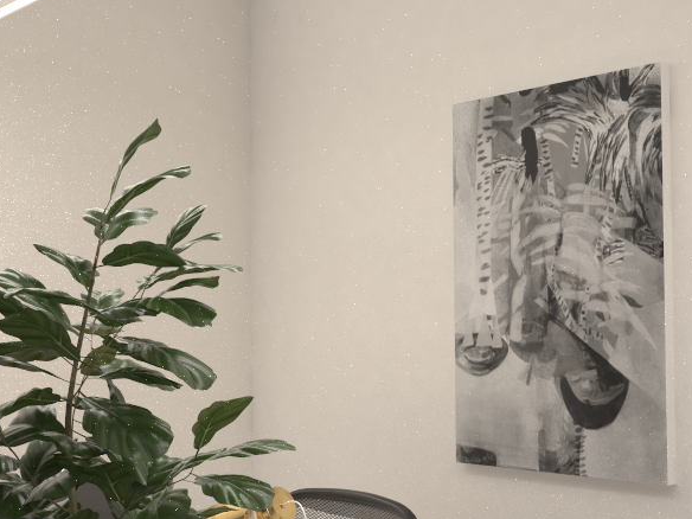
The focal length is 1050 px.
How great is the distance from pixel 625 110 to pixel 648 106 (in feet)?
0.24

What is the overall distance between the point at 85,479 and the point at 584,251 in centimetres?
231

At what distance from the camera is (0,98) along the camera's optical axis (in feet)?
11.6

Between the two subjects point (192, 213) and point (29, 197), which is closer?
point (192, 213)

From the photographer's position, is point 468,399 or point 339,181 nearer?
point 468,399

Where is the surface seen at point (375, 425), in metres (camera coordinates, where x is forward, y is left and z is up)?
(3.79, -0.10, -0.60)

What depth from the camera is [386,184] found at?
3.81 m

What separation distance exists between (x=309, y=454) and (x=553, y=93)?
1.64m

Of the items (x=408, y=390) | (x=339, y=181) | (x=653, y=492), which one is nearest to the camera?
(x=653, y=492)

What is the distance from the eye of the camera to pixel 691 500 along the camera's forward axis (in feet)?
9.74

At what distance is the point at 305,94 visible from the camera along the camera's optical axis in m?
4.12

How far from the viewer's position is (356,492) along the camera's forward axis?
3090 mm

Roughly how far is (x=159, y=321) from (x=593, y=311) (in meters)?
1.64

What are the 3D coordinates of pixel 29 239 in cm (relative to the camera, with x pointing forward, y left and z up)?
(357, 110, 7)

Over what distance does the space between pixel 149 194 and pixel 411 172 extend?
1000 mm

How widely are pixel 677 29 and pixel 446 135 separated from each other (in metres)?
0.84

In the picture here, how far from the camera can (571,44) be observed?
331 cm

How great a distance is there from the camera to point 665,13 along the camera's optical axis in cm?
310

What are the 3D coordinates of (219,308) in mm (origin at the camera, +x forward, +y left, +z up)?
(4172, 505, -197)

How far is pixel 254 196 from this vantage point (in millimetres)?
4308

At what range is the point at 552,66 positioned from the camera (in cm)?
335

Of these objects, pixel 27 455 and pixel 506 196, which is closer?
pixel 27 455

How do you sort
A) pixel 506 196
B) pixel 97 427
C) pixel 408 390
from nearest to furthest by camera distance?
pixel 97 427
pixel 506 196
pixel 408 390
